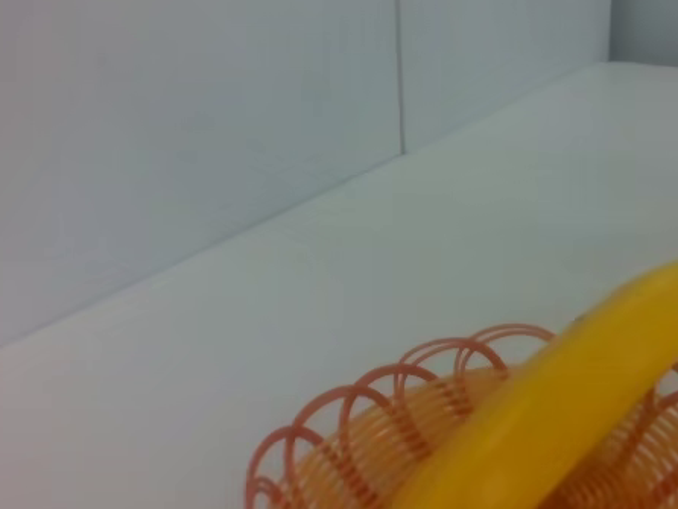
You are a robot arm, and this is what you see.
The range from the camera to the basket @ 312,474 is 13.1in.
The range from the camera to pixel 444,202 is 24.8in.
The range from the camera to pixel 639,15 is 36.7in.
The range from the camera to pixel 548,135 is 29.4in.
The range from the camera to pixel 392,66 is 26.2in.
